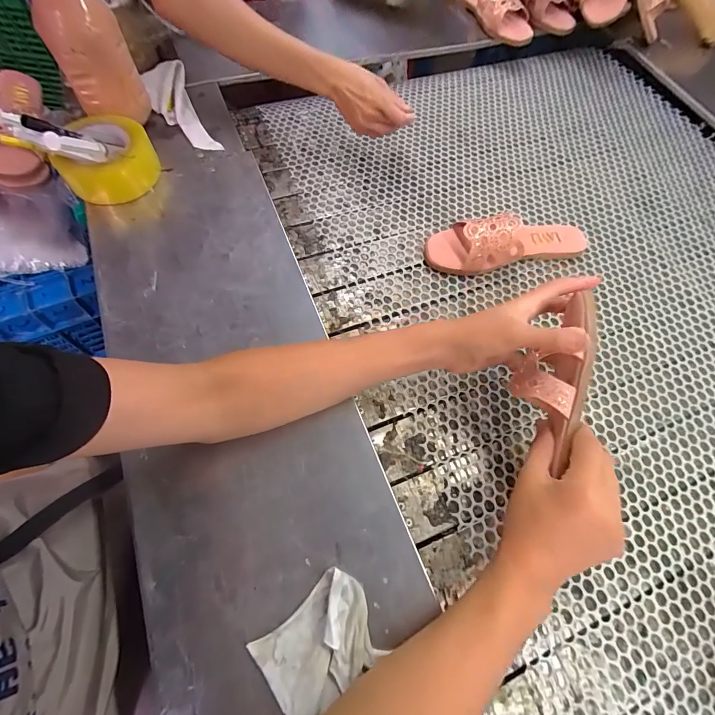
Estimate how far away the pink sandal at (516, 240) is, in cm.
52.8
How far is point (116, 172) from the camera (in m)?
0.481
